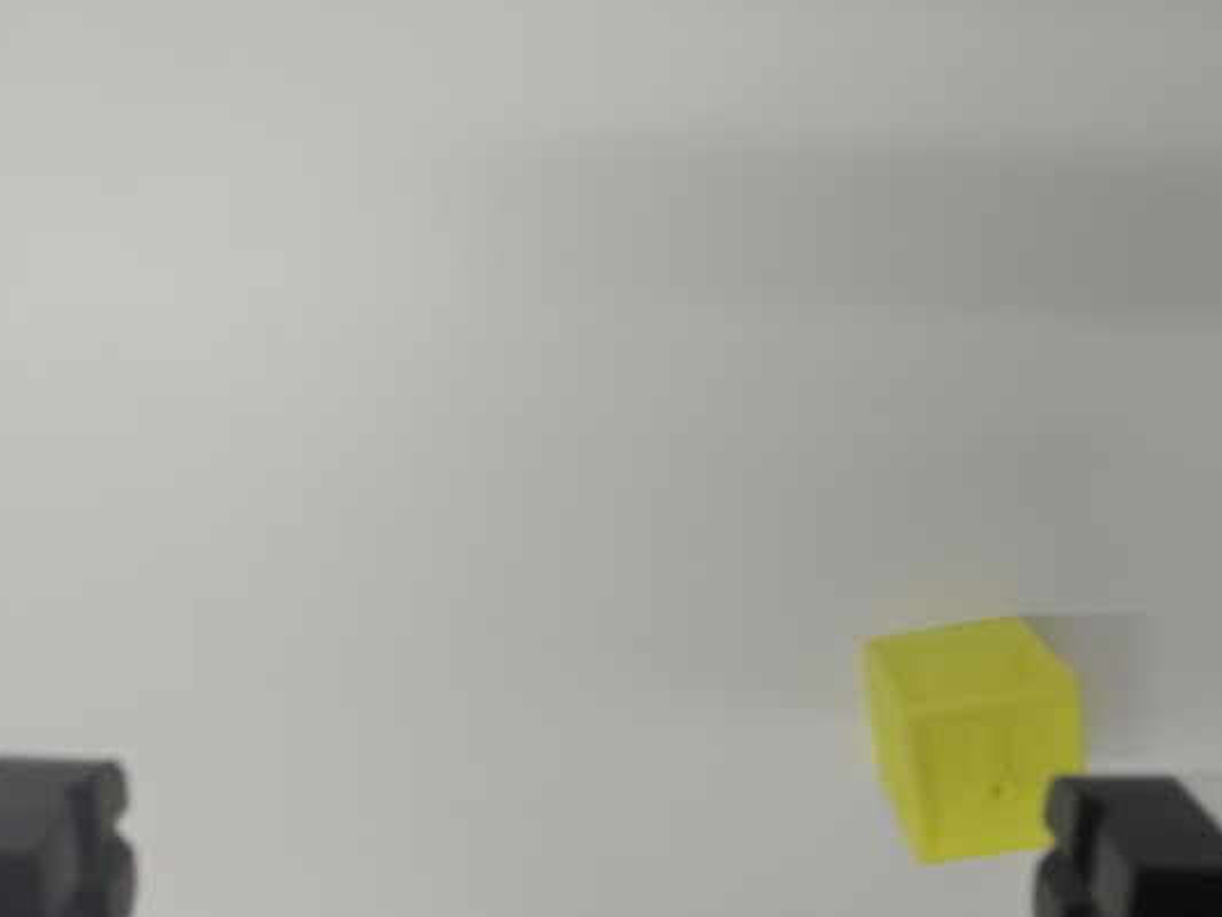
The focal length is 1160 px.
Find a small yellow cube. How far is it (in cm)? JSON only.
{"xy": [973, 704], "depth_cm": 35.0}
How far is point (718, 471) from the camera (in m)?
0.384
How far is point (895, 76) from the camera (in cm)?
34.9
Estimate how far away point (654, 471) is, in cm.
38.4
